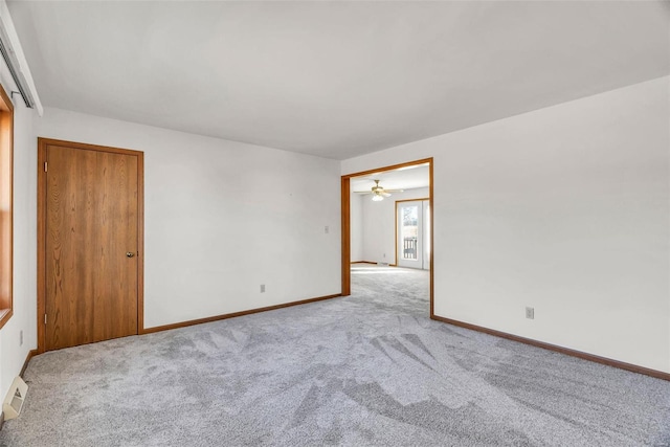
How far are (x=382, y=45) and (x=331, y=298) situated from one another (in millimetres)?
4185

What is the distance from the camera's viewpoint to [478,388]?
2.42 m

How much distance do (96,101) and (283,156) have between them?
95.6 inches

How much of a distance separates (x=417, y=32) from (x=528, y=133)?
6.88 feet

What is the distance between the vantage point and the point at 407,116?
11.3ft

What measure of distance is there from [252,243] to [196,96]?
224cm

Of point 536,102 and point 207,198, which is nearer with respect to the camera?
point 536,102

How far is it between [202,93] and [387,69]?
163 centimetres

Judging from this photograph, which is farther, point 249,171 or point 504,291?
point 249,171

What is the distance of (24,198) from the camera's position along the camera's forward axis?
9.30 feet

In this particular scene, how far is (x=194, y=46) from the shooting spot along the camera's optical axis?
2107 mm

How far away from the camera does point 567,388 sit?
2430 millimetres

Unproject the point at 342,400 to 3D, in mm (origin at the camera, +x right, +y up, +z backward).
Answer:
(55, -1242, -2254)

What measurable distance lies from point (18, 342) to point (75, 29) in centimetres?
243

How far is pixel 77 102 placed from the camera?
10.0 feet

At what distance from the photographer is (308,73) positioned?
2479 mm

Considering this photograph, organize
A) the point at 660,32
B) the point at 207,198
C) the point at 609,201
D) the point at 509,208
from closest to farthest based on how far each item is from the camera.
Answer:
1. the point at 660,32
2. the point at 609,201
3. the point at 509,208
4. the point at 207,198

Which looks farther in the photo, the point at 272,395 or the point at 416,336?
the point at 416,336

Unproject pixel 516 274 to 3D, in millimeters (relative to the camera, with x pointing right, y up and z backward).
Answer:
(1962, -554, -3467)

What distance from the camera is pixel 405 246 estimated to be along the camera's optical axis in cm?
985

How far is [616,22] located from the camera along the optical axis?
188 centimetres

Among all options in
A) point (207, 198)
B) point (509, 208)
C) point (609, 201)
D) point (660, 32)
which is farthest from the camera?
point (207, 198)

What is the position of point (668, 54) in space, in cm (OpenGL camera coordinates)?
(234, 118, -225)
